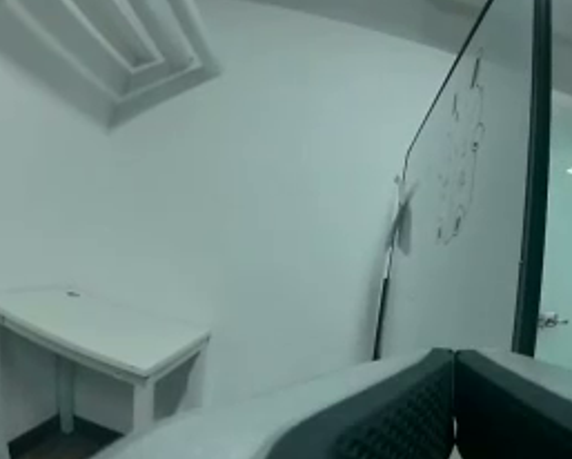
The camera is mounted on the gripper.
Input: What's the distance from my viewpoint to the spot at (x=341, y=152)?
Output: I'd estimate 69.1 in.
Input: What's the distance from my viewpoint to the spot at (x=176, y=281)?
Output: I'd estimate 72.3 in.
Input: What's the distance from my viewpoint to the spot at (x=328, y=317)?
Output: I'd estimate 66.9 in.
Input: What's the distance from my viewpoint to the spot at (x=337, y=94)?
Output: I'd estimate 70.6 in.
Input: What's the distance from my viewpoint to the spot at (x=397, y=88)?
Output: I'd estimate 68.7 in.
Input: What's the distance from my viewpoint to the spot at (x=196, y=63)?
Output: I'd estimate 75.2 in.
